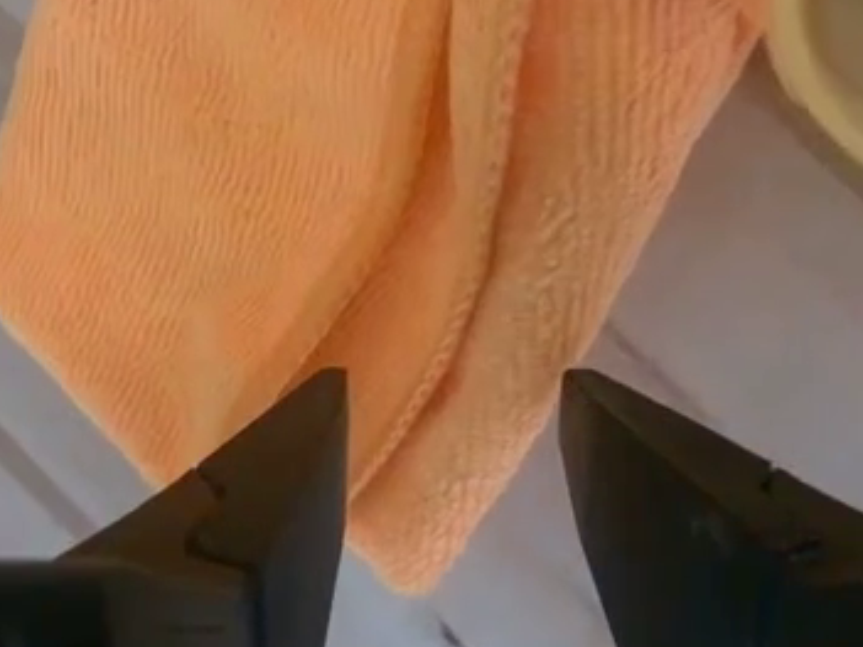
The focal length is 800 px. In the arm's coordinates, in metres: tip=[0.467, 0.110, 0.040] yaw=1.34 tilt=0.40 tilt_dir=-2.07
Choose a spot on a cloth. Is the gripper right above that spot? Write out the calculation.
Cloth: at (438, 367)
Where the gripper would land: (479, 366)
Gap right in the image ≈ -0.006 m
Gap up in the image ≈ 0.000 m
Image right, in the arm's axes = (cos(yaw), sin(yaw)) = (cos(1.34), sin(1.34)) = (0.229, 0.973)
Image up, in the arm's axes = (-sin(yaw), cos(yaw)) = (-0.973, 0.229)
Move = gap right * image right + gap up * image up = -0.006 * (0.229, 0.973) + 0.000 * (-0.973, 0.229) = (-0.001, -0.006) m
New position = tip + move = (0.467, 0.110) + (-0.001, -0.006) = (0.466, 0.104) m
Length of the move = sqrt((-0.001)^2 + (-0.006)^2) = 0.006 m
Lined up (within 0.02 m)? 0.006 < 0.02, so yes
